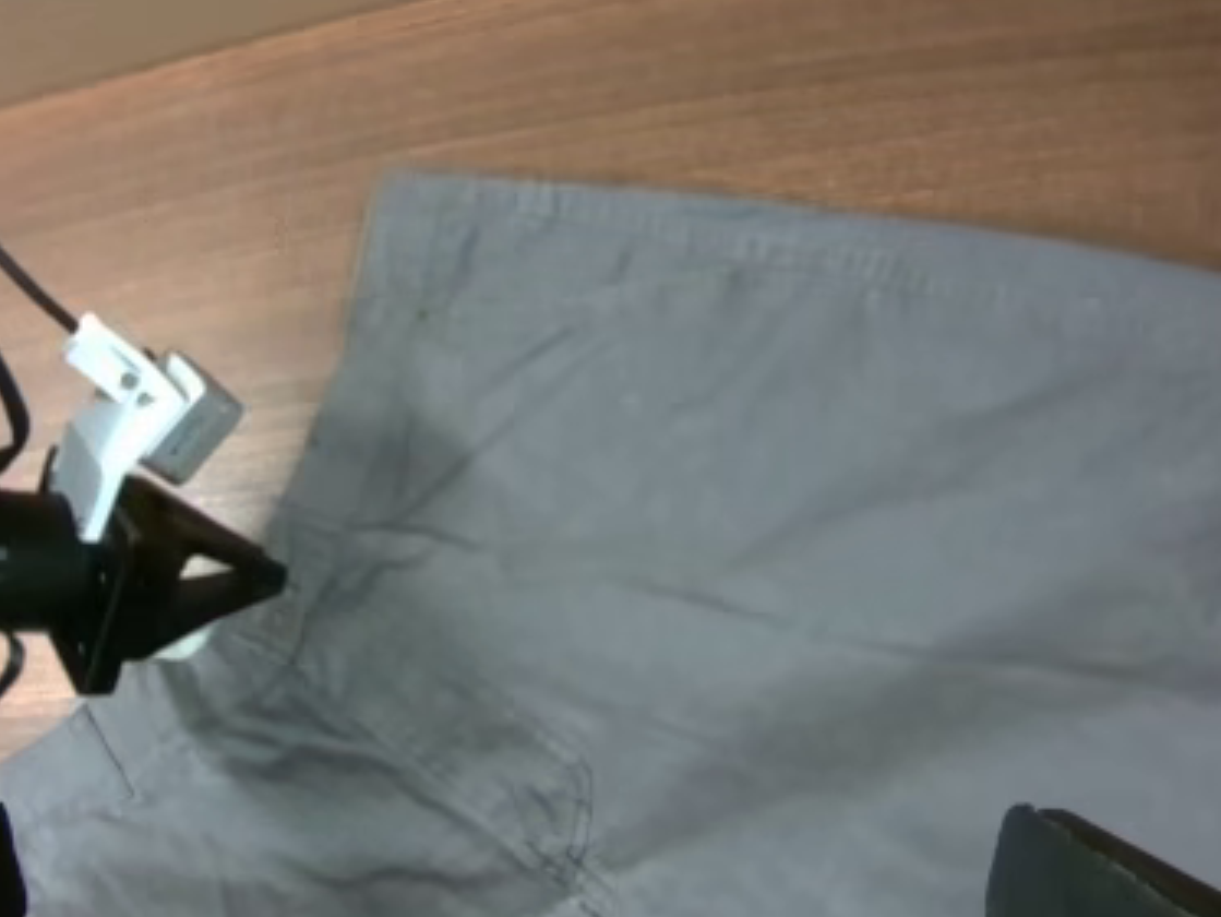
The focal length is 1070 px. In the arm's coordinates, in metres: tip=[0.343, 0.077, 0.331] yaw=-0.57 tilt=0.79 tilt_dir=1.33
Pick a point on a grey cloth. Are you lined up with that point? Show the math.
Grey cloth: pixel (829, 532)
Where the gripper would land, going straight down: (779, 816)
Error right in the image ≈ 0.027 m
Error up in the image ≈ 0.109 m
Image right, in the arm's axes = (cos(yaw), sin(yaw)) = (cos(-0.57), sin(-0.57)) = (0.842, -0.540)
Image up, in the arm's axes = (-sin(yaw), cos(yaw)) = (0.540, 0.842)
Move = error right × image right + error up × image up = 0.027 × (0.842, -0.540) + 0.109 × (0.540, 0.842) = (0.082, 0.077) m
Goal = tip + move = (0.343, 0.077) + (0.082, 0.077) = (0.425, 0.154) m
Length of the move = √(0.082² + 0.077²) = 0.112 m
Lined up (within 0.02 m)? 0.112 ≥ 0.02, so no
